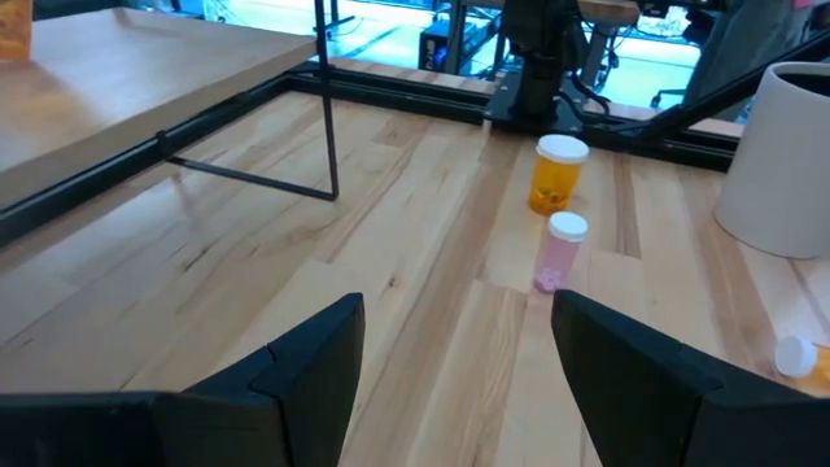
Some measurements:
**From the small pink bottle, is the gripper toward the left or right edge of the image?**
left

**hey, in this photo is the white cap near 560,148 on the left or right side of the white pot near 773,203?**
left

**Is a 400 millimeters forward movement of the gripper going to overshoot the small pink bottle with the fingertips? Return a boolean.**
true

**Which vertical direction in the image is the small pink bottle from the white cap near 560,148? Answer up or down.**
down

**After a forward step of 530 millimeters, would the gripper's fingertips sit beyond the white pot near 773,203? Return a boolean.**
true

